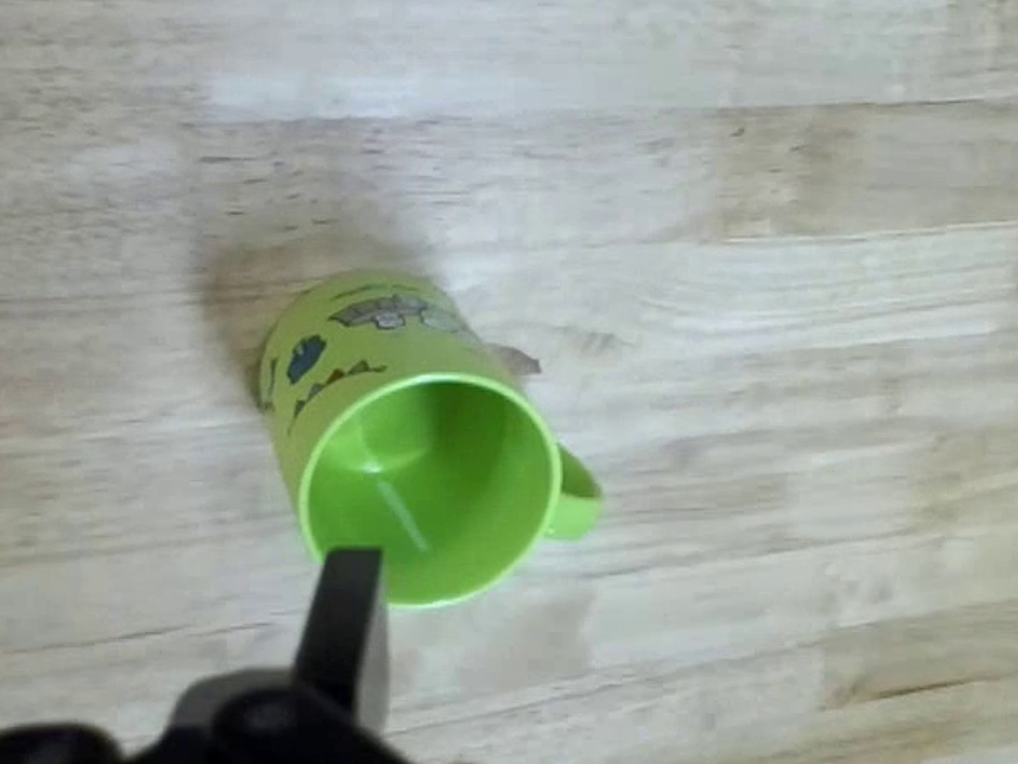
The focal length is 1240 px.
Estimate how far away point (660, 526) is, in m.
0.548
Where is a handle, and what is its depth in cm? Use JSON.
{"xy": [574, 516], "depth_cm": 43.4}
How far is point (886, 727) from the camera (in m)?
0.657
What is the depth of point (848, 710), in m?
0.642
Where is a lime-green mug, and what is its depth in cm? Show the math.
Pixel: (430, 470)
Opposite edges: (287, 308), (501, 576)
Apparent size = √((501 − 287)² + (576 − 308)²) = 343 px
Physical size ≈ 12.3 cm
Depth = focal length × physical size ÷ apparent size = 1240 × 12.3 ÷ 343 = 44.5 cm
